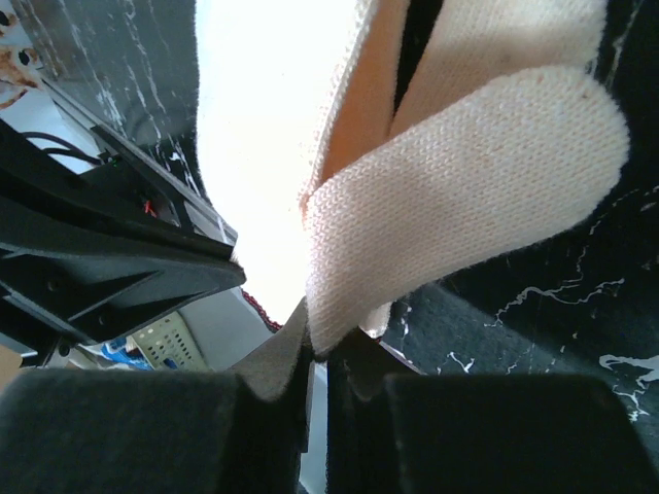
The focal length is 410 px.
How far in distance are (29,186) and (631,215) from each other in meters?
0.201

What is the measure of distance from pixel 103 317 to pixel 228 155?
0.114 meters

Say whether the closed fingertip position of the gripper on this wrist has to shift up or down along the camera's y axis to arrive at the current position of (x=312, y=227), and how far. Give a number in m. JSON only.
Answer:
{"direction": "up", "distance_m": 0.025}

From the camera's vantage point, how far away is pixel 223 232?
0.300 meters

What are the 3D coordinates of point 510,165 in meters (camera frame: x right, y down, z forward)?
(0.034, -0.016, 0.076)

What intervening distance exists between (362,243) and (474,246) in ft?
0.078

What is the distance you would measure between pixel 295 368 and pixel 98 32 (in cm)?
31.2

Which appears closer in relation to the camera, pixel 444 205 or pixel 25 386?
pixel 25 386

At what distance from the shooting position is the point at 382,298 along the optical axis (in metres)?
0.099

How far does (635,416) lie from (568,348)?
0.93 inches

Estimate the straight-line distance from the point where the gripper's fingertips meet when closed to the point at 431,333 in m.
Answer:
0.048

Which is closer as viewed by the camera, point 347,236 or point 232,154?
point 347,236

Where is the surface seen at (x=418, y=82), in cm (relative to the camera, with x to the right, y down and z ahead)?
(2.0, -3.9, 9.3)

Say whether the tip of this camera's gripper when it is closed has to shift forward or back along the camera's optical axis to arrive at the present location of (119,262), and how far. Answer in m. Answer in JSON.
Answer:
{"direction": "forward", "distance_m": 0.023}

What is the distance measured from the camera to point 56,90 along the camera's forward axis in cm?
52.7

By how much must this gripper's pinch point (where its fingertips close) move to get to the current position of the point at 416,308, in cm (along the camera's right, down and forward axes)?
(3.7, 0.3, 1.3)

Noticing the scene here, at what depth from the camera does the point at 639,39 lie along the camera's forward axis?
69 millimetres

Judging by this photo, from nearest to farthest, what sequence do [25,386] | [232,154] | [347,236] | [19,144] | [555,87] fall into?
[25,386]
[555,87]
[347,236]
[232,154]
[19,144]

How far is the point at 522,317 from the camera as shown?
0.399 ft

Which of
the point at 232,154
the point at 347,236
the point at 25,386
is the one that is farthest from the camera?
the point at 232,154

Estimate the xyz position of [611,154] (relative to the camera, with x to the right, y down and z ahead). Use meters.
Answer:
(0.050, -0.017, 0.071)

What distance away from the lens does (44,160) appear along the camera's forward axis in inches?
6.70

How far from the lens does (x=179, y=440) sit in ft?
0.096

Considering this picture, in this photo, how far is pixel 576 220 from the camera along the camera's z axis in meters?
0.080

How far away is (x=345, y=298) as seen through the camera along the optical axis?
0.316 feet

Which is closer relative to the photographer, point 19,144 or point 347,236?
point 347,236
